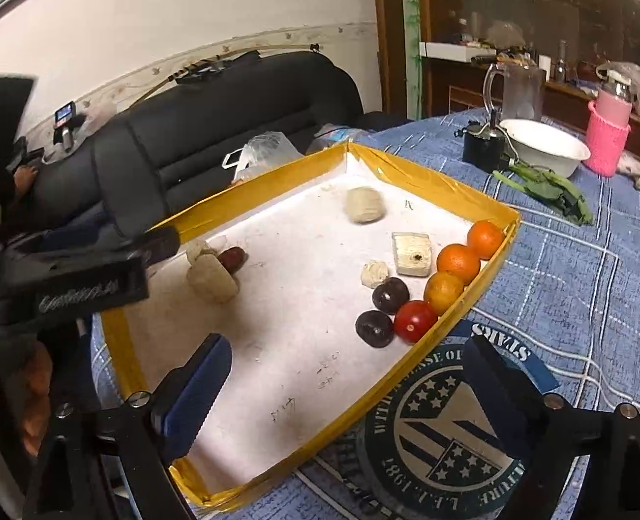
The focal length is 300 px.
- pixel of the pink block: Not visible.
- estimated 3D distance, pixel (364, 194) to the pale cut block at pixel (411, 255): 10.7 cm.
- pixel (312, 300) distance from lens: 23.4 cm.
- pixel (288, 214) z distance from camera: 31.8 cm.
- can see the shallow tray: Yes.
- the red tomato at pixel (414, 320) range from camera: 18.2 cm.
